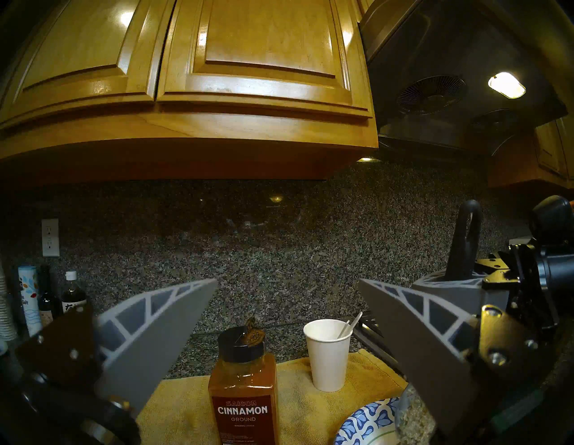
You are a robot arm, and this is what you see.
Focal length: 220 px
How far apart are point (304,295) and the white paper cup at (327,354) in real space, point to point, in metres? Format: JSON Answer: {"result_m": 0.339}
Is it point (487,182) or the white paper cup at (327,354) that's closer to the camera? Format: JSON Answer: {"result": "white paper cup at (327,354)"}
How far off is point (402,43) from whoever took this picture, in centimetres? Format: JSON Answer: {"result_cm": 38.4}
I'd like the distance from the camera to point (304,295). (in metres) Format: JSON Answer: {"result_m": 0.681}
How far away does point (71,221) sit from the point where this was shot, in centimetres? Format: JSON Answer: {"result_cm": 52.7}
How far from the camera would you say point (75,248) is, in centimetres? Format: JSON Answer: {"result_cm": 52.7}
